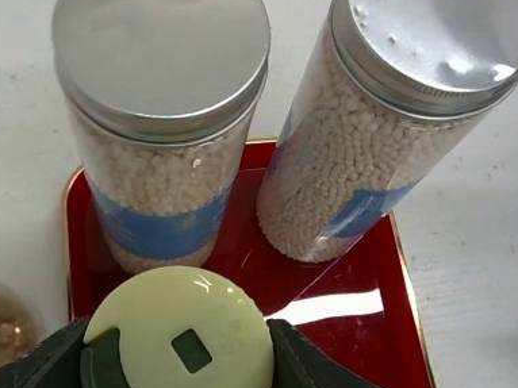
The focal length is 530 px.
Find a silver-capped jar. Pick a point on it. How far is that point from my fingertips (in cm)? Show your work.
Where the fingertips would meet: at (180, 331), depth ≈ 14.9 cm
Silver-capped jar: at (433, 31), depth ≈ 14.2 cm
Forward = object depth − fingertip depth = 14.2 − 14.9 = -0.7 cm
Right of the fingertips ≈ 6.9 cm
Down from the fingertips ≈ -8.2 cm
Distance = √(forward² + right² + down²) = √((-0.7)² + 6.9² + (-8.2)²) = 10.7 cm
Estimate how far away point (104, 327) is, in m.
0.126
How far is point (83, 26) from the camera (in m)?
0.134
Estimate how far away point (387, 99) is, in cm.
14.8
